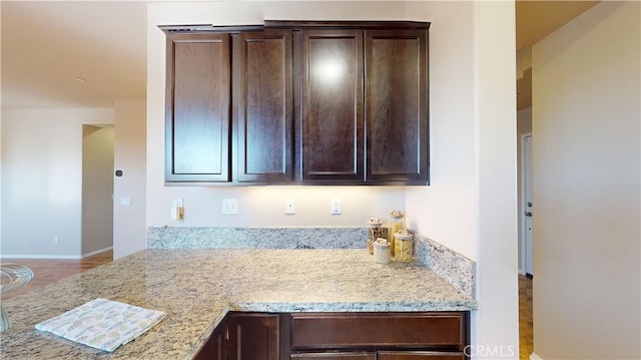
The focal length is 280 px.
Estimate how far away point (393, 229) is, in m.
1.827
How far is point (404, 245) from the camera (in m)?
1.657
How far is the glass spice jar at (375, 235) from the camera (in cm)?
181.1
